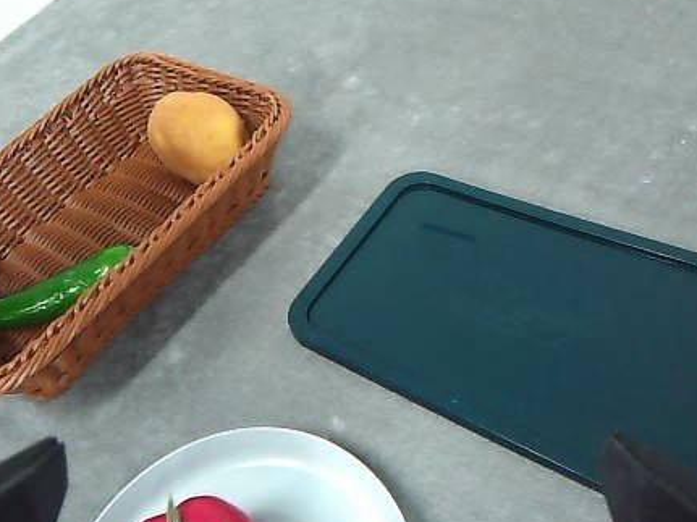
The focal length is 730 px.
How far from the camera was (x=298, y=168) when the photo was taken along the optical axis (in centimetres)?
56.6

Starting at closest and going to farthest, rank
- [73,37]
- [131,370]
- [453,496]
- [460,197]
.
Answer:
[453,496], [131,370], [460,197], [73,37]

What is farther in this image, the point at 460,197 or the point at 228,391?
the point at 460,197

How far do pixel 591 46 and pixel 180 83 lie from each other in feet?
1.070

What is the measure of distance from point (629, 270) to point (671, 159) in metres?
0.104

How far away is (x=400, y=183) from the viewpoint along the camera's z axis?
52.4 cm

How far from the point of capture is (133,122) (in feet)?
1.995

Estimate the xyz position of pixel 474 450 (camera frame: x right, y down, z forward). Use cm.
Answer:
(6.8, 10.2, 39.0)

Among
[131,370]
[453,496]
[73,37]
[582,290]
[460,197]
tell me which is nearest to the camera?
[453,496]

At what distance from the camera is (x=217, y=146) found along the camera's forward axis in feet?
1.672

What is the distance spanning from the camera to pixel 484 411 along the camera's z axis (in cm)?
40.0

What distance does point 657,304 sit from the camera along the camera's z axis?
42.3 centimetres

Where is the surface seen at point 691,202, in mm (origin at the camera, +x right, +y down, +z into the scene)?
(216, -37, 469)

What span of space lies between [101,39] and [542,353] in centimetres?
57.3

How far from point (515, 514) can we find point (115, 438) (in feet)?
0.780

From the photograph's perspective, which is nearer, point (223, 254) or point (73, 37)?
point (223, 254)

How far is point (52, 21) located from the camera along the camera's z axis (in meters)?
0.803

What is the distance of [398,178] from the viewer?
529mm

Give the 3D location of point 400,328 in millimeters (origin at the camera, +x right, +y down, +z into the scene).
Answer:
(32, 42, 447)

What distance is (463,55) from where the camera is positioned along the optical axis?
0.617 metres

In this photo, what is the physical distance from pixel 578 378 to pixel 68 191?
16.12 inches

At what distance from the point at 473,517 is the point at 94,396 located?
0.248m

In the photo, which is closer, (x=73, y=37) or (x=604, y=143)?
(x=604, y=143)
